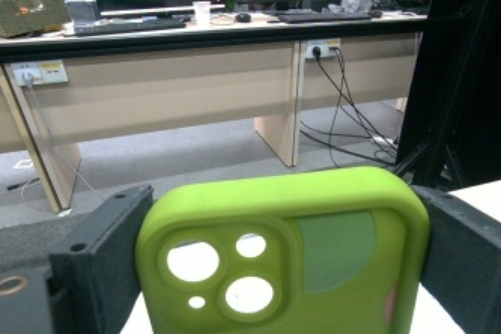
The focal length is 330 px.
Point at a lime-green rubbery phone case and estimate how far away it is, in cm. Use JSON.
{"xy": [280, 258], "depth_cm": 8.5}
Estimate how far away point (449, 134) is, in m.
1.346
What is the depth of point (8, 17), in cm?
120.3
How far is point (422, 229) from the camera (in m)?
0.083
